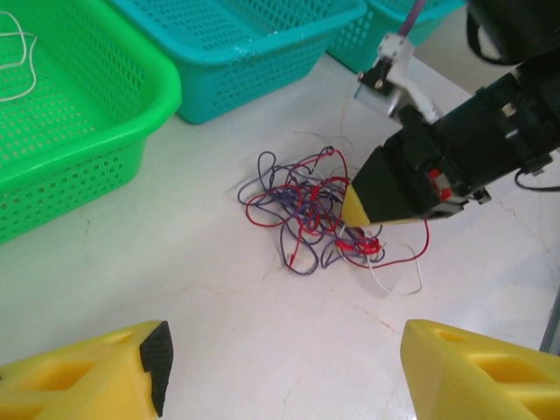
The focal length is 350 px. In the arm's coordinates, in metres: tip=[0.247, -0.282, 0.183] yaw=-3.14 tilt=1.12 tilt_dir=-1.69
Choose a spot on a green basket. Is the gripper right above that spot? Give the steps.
Green basket: pixel (108, 89)
Spot straight below the gripper: (224, 415)
Offset right in the picture ≈ -0.134 m
Offset up in the picture ≈ 0.245 m
Picture right, in the arm's axes = (cos(yaw), sin(yaw)) = (cos(-3.14), sin(-3.14)) = (-1.000, -0.002)
Picture up, in the arm's axes = (-sin(yaw), cos(yaw)) = (0.002, -1.000)
Move = offset right × picture right + offset up × picture up = -0.134 × (-1.000, -0.002) + 0.245 × (0.002, -1.000) = (0.134, -0.245) m
Target = tip + move = (0.247, -0.282) + (0.134, -0.245) = (0.381, -0.527) m
Length of the move = √(0.134² + (-0.245)²) = 0.279 m
Lined up (within 0.02 m)? 0.279 ≥ 0.02, so no
